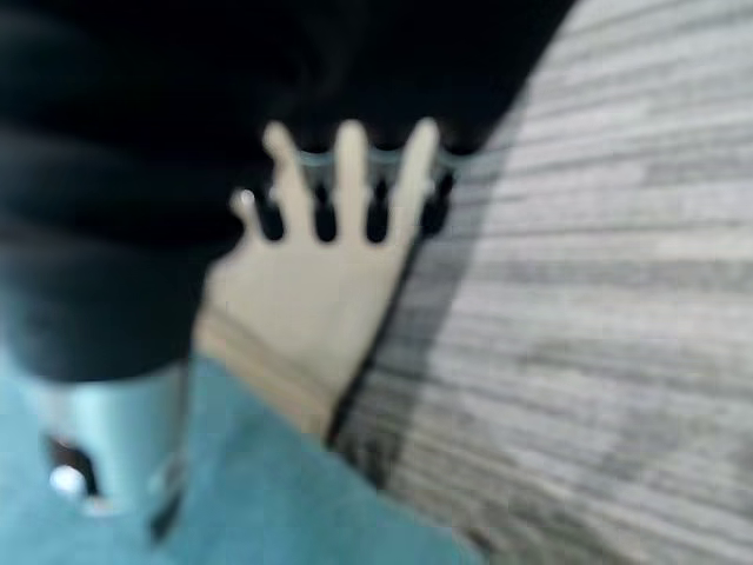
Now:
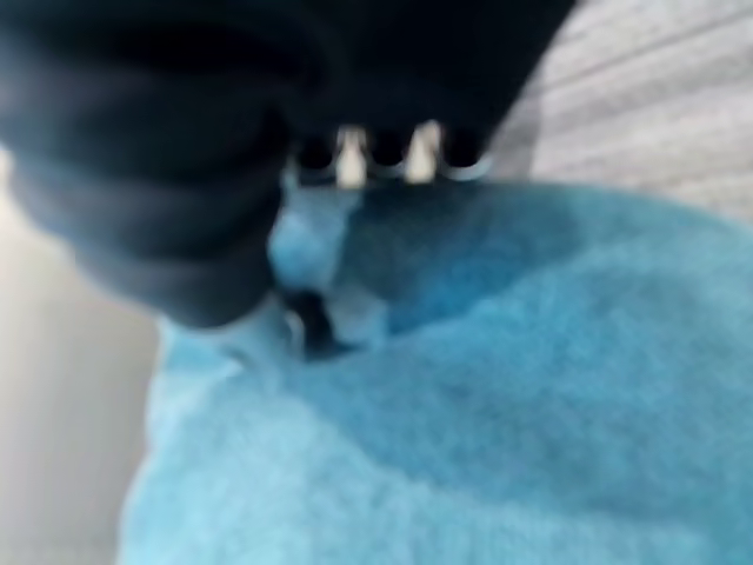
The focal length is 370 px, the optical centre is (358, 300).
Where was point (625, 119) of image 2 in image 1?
[525, 283]
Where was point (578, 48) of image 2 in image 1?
[504, 205]
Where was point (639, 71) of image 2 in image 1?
[546, 243]
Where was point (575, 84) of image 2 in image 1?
[494, 236]
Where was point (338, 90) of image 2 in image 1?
on the gripper
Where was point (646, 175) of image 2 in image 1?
[530, 343]
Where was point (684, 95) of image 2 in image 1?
[576, 279]
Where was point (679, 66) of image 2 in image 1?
[579, 251]
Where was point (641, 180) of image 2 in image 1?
[525, 346]
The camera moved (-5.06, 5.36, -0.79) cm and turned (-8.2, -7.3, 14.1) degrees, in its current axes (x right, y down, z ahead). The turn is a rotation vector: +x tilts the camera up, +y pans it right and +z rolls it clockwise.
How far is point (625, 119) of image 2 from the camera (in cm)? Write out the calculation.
In image 1: (525, 283)
Lens distortion: small
Without the rotation = (525, 283) rotated by (8.2, 7.3, -14.1) degrees = (573, 176)
Parallax in y = 176 − 119 = 57 px
Pixels from centre = 176 − 300 = -124 px
Depth = (focal length × move down − pixels from centre × move ahead) ÷ parallax = (370 × 5.36 − (-124) × (-0.79)) ÷ 57 = (1983.2 − 97.96) ÷ 57 = 1885.24 ÷ 57 = 33.1 cm
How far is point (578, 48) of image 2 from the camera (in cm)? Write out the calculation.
In image 1: (504, 205)
Lens distortion: small
Without the rotation = (504, 205) rotated by (8.2, 7.3, -14.1) degrees = (533, 95)
Parallax in y = 95 − 48 = 47 px
Pixels from centre = 95 − 300 = -205 px
Depth = (focal length × move down − pixels from centre × move ahead) ÷ parallax = (370 × 5.36 − (-205) × (-0.79)) ÷ 47 = (1983.2 − 161.95) ÷ 47 = 1821.25 ÷ 47 = 38.8 cm
